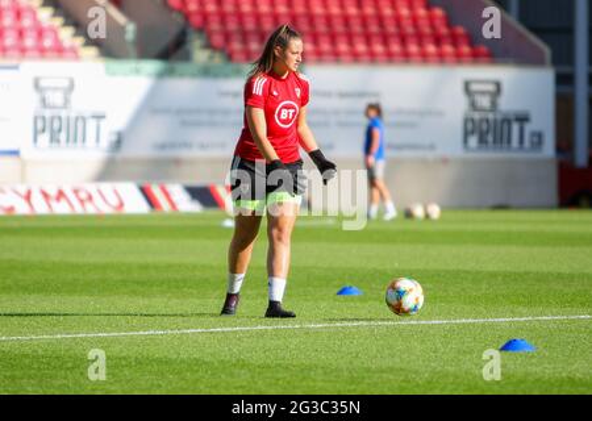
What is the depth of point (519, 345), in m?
10.05
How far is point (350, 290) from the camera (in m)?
14.36
